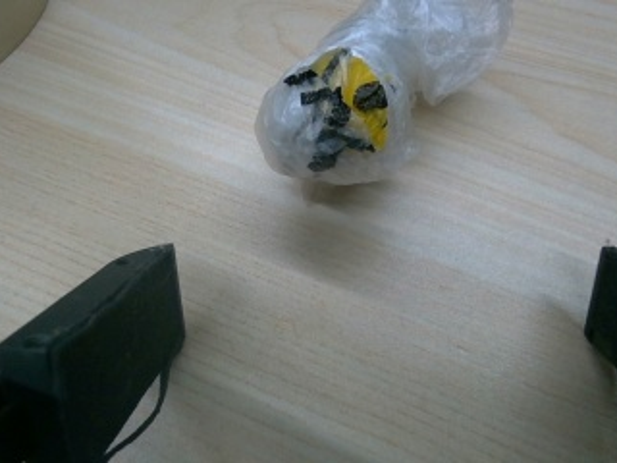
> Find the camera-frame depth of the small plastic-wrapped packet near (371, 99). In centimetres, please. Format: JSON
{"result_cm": 8.1}
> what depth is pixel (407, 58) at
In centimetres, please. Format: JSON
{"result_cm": 10.0}
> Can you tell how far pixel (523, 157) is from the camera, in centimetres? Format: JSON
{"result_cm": 11.4}
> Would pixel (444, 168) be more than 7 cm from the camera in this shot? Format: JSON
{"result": true}
